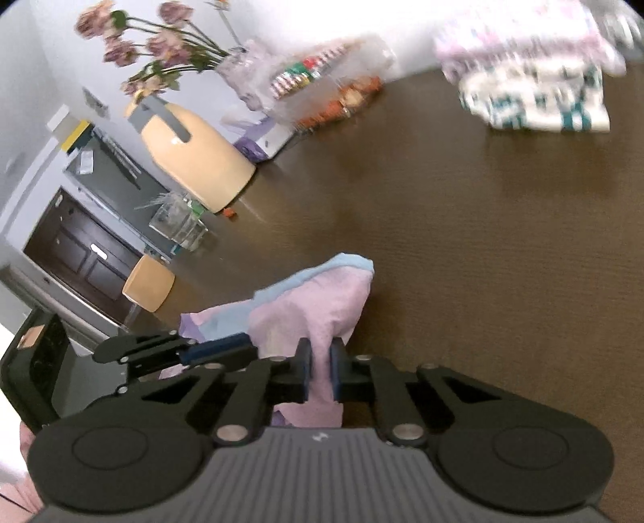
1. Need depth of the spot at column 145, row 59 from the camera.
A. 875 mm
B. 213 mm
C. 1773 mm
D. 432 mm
A
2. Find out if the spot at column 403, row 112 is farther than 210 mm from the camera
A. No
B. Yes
B
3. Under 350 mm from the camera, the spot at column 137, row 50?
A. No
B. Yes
A
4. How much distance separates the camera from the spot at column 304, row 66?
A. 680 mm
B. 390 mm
B
